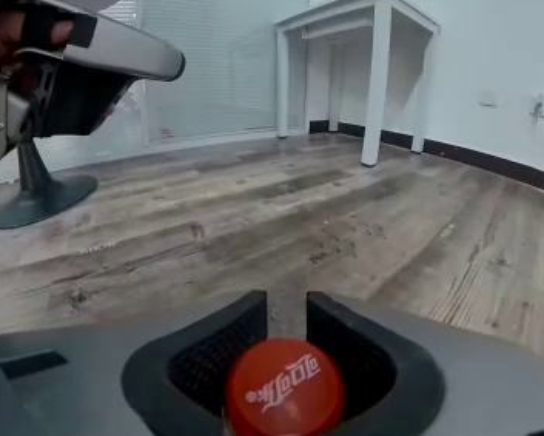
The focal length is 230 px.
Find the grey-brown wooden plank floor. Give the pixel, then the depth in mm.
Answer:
(441, 230), 517 mm

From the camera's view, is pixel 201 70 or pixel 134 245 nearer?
pixel 134 245

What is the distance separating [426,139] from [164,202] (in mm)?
1388

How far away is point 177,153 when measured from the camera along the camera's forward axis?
113.2 cm

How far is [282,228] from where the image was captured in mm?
547

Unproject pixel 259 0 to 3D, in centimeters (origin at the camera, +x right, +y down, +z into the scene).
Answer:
(-9.9, -129.5, 103.4)

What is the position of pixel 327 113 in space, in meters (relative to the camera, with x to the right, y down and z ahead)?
(0.440, -0.827, 1.684)

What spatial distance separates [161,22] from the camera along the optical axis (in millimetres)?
871

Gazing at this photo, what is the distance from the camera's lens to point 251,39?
1.144m

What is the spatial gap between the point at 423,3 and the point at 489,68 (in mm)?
539

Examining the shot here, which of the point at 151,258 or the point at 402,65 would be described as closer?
the point at 151,258

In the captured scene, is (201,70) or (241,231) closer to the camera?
(241,231)

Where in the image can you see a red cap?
(282, 395)

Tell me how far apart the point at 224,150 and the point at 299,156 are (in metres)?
0.411

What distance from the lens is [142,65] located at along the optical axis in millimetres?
115

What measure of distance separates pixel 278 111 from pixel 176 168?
2.753ft

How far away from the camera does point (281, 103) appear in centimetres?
138.2

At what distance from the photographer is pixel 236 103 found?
1.302 metres

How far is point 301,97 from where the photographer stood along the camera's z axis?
4.926ft
